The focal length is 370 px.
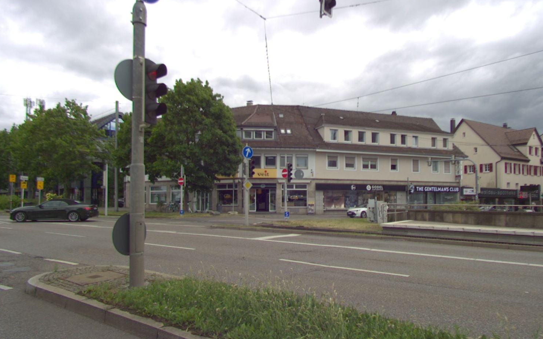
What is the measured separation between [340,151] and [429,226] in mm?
22429

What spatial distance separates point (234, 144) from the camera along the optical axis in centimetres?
3076

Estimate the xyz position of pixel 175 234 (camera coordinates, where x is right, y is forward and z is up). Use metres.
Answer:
(-4.35, 16.74, -2.91)

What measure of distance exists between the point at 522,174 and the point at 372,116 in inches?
954

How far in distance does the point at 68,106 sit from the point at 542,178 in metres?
68.0

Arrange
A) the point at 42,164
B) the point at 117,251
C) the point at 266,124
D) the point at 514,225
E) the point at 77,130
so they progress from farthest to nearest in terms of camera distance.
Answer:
the point at 42,164, the point at 77,130, the point at 266,124, the point at 514,225, the point at 117,251

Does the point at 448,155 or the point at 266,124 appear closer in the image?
the point at 266,124

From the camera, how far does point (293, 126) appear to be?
41628 mm

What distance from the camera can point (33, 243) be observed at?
1334 centimetres

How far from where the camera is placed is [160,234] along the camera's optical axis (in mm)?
16901

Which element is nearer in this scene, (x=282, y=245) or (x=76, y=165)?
(x=282, y=245)

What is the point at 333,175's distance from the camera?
39260mm

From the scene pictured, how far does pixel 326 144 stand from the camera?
129 ft

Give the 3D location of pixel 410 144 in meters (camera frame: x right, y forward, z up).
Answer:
(16.46, 42.79, 2.82)

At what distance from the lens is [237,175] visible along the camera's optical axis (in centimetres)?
3168

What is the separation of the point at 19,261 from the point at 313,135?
111 feet

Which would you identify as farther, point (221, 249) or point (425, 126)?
point (425, 126)

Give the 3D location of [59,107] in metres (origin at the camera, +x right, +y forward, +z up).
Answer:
(-26.58, 47.54, 7.54)

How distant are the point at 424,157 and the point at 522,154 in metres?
21.9

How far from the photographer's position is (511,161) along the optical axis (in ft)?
163

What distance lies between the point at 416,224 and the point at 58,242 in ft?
53.2

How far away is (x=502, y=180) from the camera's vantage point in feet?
159

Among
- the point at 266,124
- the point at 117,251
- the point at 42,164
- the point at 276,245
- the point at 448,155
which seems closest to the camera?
the point at 117,251
